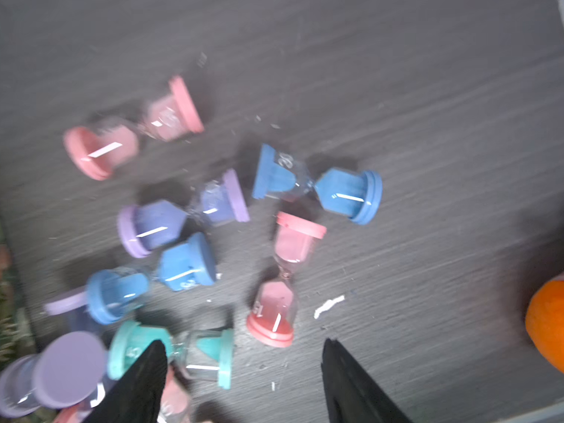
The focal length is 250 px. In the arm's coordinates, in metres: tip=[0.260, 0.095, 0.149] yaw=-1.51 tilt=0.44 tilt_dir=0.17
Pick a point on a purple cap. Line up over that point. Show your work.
Purple cap: pixel (70, 369)
Where the gripper would land: (262, 262)
Gap right in the picture ≈ -0.134 m
Gap up in the picture ≈ -0.058 m
Picture right, in the arm's axes = (cos(yaw), sin(yaw)) = (cos(-1.51), sin(-1.51)) = (0.061, -0.998)
Picture up, in the arm's axes = (-sin(yaw), cos(yaw)) = (0.998, 0.061)
Move = gap right * picture right + gap up * picture up = -0.134 * (0.061, -0.998) + (-0.058) * (0.998, 0.061) = (-0.066, 0.130) m
Target = tip + move = (0.260, 0.095) + (-0.066, 0.130) = (0.194, 0.225) m
Distance to move = sqrt((-0.066)^2 + 0.130^2) = 0.146 m
Lined up before the move (within 0.02 m)? 0.146 >= 0.02, so no
